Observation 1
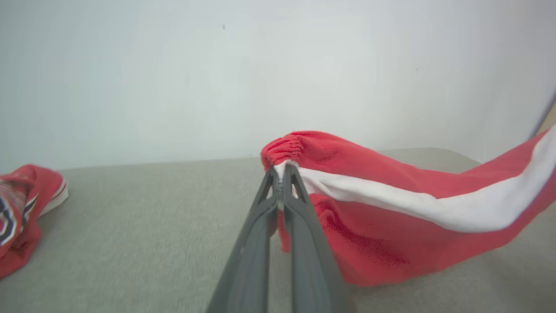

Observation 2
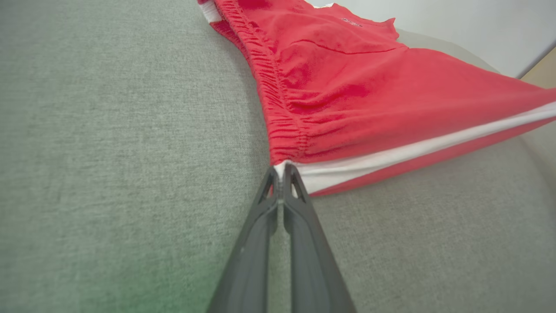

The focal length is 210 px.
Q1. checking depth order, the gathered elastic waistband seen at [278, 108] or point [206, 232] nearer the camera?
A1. Comparing the gathered elastic waistband seen at [278, 108] and point [206, 232], the smaller distance from the camera belongs to point [206, 232].

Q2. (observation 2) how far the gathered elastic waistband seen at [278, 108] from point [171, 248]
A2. A straight line from the gathered elastic waistband seen at [278, 108] to point [171, 248] would be 0.101 metres long.

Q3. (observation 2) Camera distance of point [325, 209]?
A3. Measured from the camera, point [325, 209] is 0.127 metres away.

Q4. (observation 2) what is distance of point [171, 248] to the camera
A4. The camera sees point [171, 248] at a depth of 0.098 metres.

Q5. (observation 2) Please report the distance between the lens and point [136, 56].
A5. The image puts point [136, 56] at a depth of 0.155 metres.

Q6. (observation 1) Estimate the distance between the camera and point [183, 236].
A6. The camera is separated from point [183, 236] by 0.246 metres.

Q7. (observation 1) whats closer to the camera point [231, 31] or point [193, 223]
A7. Comparing point [231, 31] with point [193, 223], the nearer to the camera is point [193, 223].

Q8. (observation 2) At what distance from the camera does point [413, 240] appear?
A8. The camera sees point [413, 240] at a depth of 0.134 metres.

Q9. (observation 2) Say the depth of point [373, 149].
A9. Looking through the camera, point [373, 149] is about 0.141 metres away.

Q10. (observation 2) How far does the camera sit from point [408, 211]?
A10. Point [408, 211] is at a depth of 0.144 metres.

